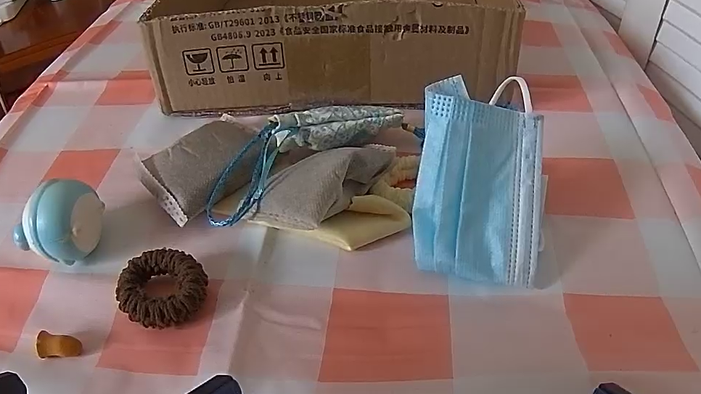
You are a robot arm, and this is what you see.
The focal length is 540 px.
Operator: Which side should I shove the blue face mask from, right or left, so it slides out of the frame across the more distant side edge?
Robot: right
Operator: To centre the blue face mask in a zoomed-in view, which direction should the view window pan, left or right?
Robot: right
